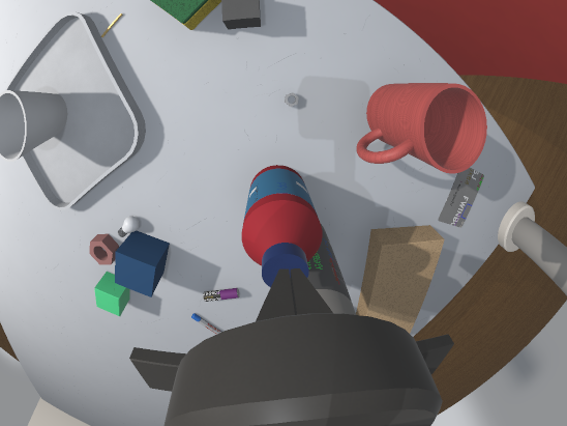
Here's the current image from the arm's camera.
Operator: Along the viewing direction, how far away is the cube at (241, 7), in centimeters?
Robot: roughly 17.8 centimeters
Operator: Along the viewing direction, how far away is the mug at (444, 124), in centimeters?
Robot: roughly 21.2 centimeters
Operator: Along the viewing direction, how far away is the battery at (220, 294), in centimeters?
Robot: roughly 33.5 centimeters
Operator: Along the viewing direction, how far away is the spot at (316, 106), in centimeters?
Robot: roughly 25.2 centimeters
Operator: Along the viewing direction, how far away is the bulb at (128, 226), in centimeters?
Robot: roughly 27.6 centimeters
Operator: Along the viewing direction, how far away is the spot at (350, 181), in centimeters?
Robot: roughly 28.9 centimeters
